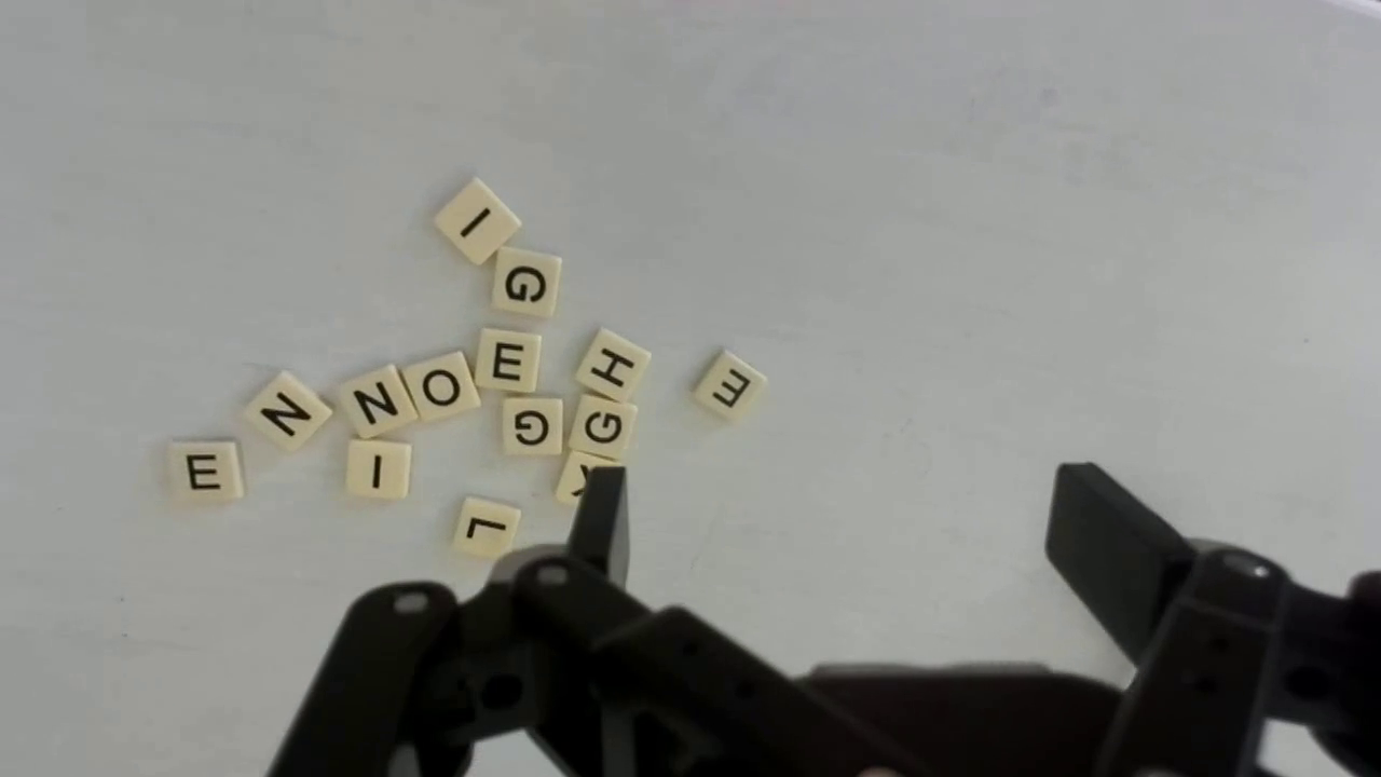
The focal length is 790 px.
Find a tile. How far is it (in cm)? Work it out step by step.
Pixel: (477, 222)
Opposite edges: (454, 244), (499, 201)
Apparent span = √((499 − 454)² + (244 − 201)²) = 62 px
True span ≈ 1.8 cm
Distance from the camera = focal length × true span / apparent span = 790 × 1.8 / 62 = 22.9 cm
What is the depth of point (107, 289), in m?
0.222
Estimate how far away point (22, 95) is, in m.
0.205
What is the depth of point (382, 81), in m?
0.217
